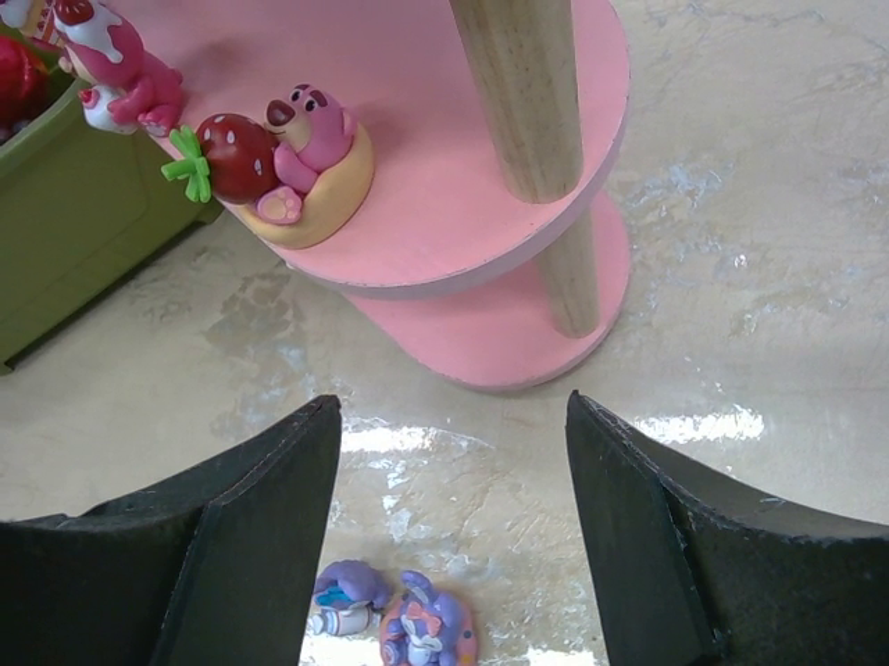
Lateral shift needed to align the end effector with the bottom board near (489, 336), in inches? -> Measured left/right from the fingertips, the bottom board near (489, 336) sits 0.9 in right.
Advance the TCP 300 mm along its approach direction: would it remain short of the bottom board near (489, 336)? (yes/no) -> no
